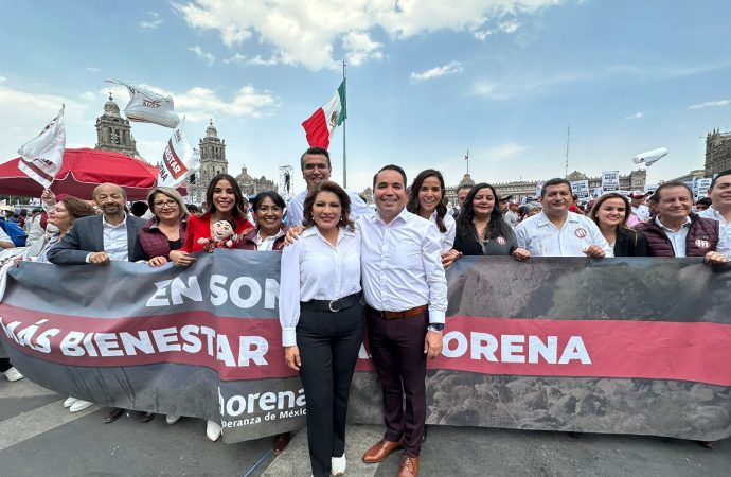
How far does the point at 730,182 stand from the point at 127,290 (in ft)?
18.9

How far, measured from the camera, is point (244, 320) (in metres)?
2.49

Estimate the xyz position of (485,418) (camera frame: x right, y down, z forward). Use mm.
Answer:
(977, 1459, 2664)

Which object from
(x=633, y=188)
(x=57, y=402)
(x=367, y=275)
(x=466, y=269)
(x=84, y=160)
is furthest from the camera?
(x=633, y=188)

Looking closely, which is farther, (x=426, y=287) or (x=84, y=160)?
(x=84, y=160)

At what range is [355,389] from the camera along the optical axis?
2.74m

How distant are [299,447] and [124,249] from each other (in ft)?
8.09

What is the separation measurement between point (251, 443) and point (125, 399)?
1233 millimetres

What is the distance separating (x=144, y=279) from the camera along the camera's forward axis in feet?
9.07

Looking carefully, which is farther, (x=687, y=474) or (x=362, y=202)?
(x=362, y=202)

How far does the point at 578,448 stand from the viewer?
2.51 m

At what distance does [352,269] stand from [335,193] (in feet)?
1.67

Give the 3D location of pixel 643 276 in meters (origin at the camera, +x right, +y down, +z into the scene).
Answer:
(2.13, 0.29, 2.52)

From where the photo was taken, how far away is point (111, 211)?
10.1 ft

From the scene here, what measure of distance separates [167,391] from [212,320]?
783 millimetres

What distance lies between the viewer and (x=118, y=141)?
225ft

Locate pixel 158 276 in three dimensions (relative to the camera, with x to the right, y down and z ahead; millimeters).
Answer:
(-1736, 315, 2748)

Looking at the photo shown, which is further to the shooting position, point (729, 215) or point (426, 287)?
point (729, 215)

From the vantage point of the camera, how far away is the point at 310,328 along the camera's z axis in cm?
206

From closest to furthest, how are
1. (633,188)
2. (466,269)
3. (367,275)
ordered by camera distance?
(367,275) → (466,269) → (633,188)

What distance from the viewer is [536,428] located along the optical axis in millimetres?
2615

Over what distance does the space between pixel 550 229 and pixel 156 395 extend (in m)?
3.79

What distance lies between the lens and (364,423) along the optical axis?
9.20ft
